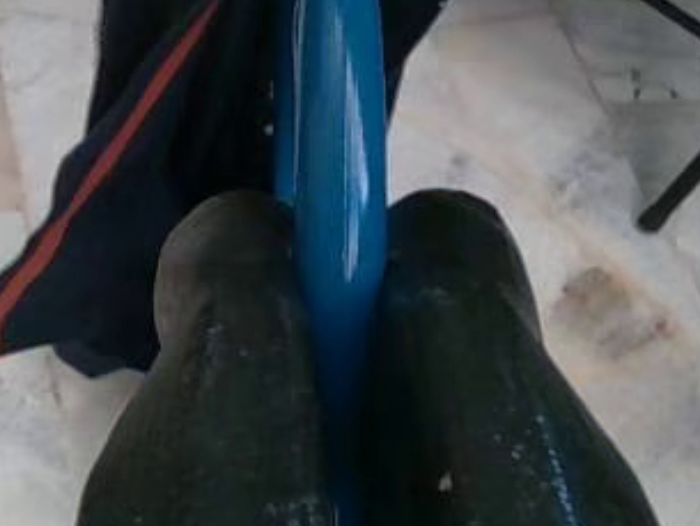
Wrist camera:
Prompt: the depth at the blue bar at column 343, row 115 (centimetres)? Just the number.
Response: 8.8

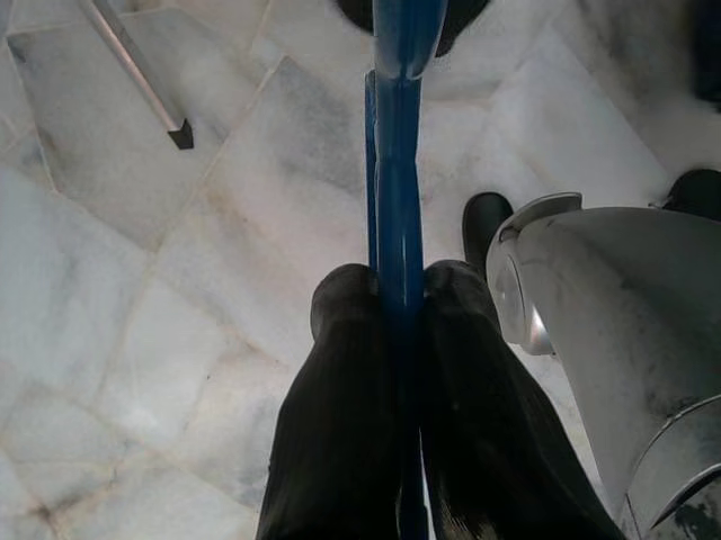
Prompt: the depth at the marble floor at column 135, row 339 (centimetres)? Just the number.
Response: 67.5

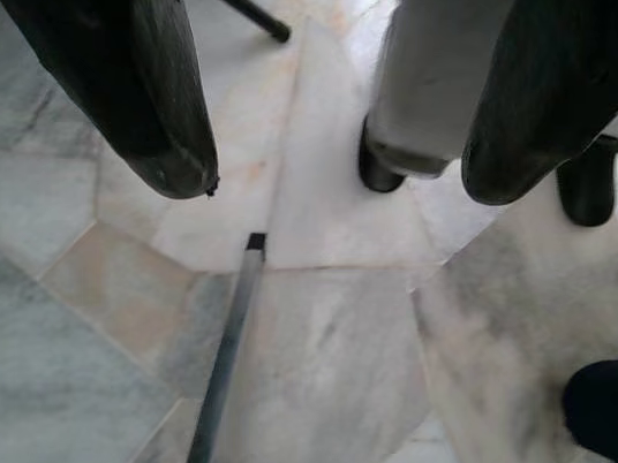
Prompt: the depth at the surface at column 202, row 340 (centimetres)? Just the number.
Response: 60.1

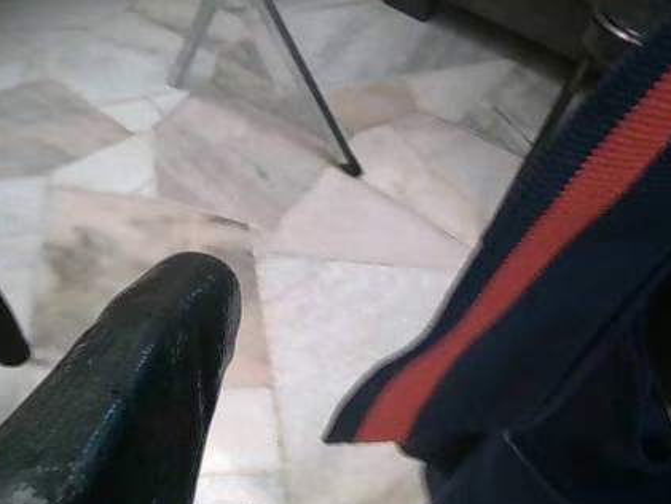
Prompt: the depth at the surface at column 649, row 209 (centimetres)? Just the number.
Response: 8.6

